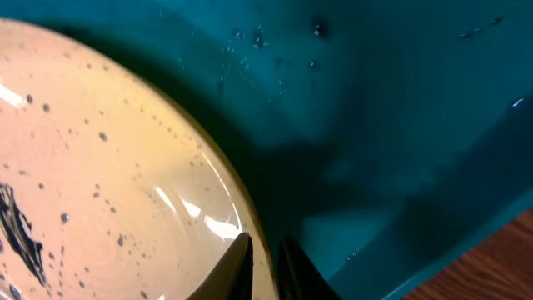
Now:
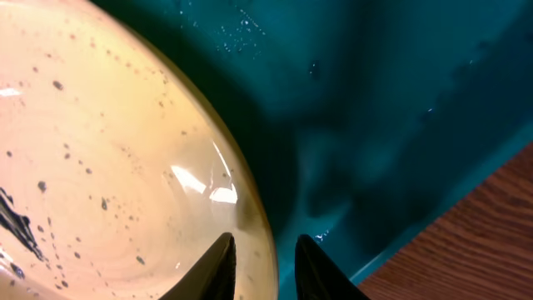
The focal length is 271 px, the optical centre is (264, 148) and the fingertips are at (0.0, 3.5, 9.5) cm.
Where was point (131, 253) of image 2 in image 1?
[135, 287]
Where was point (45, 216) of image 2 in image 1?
[59, 244]
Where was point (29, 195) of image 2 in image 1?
[49, 224]
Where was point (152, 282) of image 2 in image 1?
out of view
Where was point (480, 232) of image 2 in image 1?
[452, 297]
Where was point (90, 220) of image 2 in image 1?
[103, 253]
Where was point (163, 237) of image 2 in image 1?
[171, 277]
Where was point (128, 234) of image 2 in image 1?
[137, 270]
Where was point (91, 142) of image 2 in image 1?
[121, 186]
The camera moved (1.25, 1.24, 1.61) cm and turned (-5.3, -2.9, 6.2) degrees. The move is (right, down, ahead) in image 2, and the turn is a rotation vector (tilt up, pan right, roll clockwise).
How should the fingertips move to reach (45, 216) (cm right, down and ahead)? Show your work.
In image 1: (59, 244)
Lens distortion: small
Corrected for the turn = (59, 244) rotated by (5.3, 2.9, -6.2) degrees = (95, 233)
Parallax in x = 95 - 45 = 50 px
Pixels from centre = 95 - 264 = -169 px
Depth = (focal length * move right - pixels from centre * move ahead) / parallax = (271 * 1.25 - (-169) * 1.61) / 50 = (338.75 - (-272.09)) / 50 = 610.84 / 50 = 12.2 cm
Right of the camera = (x - centre x) * depth / focal length = (45 - 264) * 12.2 / 271 = -9.9 cm
Down from the camera = (y - centre y) * depth / focal length = (216 - 148) * 12.2 / 271 = 3.1 cm
Offset = (right, down, depth) - fingertips = (-9.9, 3.1, 12.2) - (0.0, 3.5, 9.5) = (-9.9, -0.4, 2.7) cm
Between the fingers? no
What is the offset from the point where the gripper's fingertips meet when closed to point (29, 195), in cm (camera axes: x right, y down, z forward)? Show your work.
In image 1: (49, 224)
Lens distortion: small
Corrected for the turn = (49, 224) rotated by (5.3, 2.9, -6.2) degrees = (83, 216)
Parallax in x = 83 - 29 = 54 px
Pixels from centre = 83 - 264 = -181 px
Depth = (focal length * move right - pixels from centre * move ahead) / parallax = (271 * 1.25 - (-181) * 1.61) / 54 = (338.75 - (-291.41)) / 54 = 630.16 / 54 = 11.7 cm
Right of the camera ~ -10.3 cm
Down from the camera ~ 2.0 cm
Offset = (right, down, depth) - fingertips = (-10.3, 2.0, 11.7) - (0.0, 3.5, 9.5) = (-10.3, -1.5, 2.2) cm
Between the fingers? no
